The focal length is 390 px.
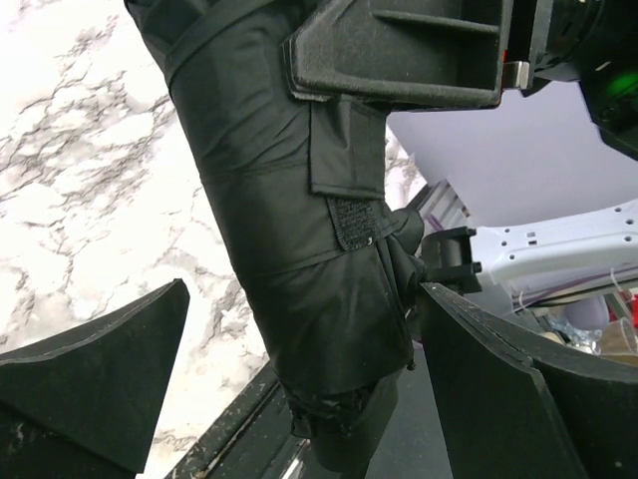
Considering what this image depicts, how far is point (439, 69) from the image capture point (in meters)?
0.13

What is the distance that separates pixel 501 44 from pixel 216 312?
35.7 cm

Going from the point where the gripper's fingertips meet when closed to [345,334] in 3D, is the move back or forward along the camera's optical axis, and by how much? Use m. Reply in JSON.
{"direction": "back", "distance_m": 0.025}

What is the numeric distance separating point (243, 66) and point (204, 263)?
13.40 inches

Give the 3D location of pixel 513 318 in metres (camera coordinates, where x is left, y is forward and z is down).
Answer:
(-0.388, 0.783, 0.150)

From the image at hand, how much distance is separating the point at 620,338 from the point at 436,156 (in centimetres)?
63.7

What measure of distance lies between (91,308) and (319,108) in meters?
0.32

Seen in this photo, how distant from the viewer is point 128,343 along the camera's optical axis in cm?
10.1

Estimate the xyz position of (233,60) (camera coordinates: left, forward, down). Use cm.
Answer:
(2.4, 10.5, -5.0)

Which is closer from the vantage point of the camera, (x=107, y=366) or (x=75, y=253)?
(x=107, y=366)

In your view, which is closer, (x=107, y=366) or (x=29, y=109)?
(x=107, y=366)

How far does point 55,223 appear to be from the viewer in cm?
34.6

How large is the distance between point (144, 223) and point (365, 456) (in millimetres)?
332

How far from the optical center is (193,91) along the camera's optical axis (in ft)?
0.36

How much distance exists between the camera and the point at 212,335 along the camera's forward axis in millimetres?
401

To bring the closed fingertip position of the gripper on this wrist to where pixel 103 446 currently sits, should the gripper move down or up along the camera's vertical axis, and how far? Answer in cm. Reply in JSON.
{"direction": "down", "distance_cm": 2.8}

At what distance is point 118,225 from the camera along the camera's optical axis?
37.9 centimetres

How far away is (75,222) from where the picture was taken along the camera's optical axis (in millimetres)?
356

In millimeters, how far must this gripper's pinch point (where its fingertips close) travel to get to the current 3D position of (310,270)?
33

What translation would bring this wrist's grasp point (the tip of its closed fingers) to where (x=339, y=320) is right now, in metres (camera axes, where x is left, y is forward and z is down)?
(-0.012, -0.027, 0.005)

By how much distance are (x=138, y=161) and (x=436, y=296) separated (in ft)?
1.25

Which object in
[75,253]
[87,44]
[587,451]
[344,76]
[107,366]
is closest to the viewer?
[587,451]

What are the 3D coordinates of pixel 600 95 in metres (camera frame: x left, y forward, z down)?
(-0.156, 0.216, -0.083)

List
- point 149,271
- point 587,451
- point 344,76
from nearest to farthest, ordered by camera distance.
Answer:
point 587,451 < point 344,76 < point 149,271

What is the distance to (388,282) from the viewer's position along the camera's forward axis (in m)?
0.13

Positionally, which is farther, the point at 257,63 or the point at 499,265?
the point at 499,265

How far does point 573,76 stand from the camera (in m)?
0.21
